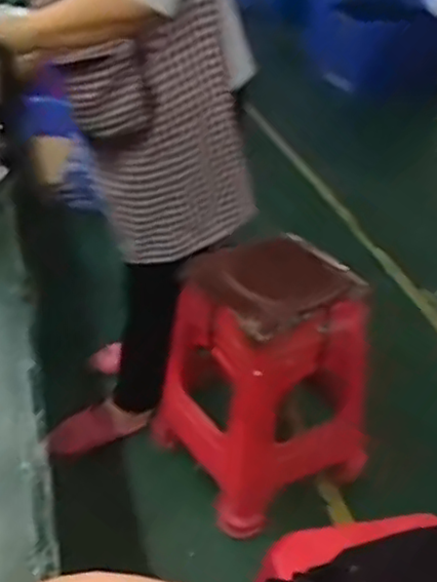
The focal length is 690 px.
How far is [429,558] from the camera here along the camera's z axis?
818mm

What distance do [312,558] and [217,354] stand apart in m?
0.532

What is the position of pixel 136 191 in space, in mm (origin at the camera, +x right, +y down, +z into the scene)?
(-163, -199, 1420)

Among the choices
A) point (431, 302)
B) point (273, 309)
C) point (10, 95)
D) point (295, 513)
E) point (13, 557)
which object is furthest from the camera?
point (431, 302)

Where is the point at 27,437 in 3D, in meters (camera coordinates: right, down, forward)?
(-0.177, 0.136, 0.640)

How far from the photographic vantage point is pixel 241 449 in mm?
1378

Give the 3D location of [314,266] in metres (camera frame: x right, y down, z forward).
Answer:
(0.189, -0.048, 1.349)

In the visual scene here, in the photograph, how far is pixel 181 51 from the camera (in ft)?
4.114

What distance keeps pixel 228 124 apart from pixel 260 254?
246mm

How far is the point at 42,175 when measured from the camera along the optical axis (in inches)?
90.04

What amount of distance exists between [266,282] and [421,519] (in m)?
0.541

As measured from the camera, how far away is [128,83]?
1.284 metres

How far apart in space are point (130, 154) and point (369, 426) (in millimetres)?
783

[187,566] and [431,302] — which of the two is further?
[431,302]

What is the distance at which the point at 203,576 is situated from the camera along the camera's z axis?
1.367 metres

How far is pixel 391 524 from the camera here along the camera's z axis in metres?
0.870

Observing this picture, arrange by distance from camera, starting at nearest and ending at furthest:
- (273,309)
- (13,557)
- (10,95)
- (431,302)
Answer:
(13,557) → (10,95) → (273,309) → (431,302)

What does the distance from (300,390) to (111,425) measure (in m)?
0.449

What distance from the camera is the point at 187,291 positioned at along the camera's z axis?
1.366m

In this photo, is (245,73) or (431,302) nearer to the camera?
(245,73)

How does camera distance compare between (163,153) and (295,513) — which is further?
(295,513)

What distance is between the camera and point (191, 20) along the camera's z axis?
4.066 feet

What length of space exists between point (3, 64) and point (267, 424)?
793 mm
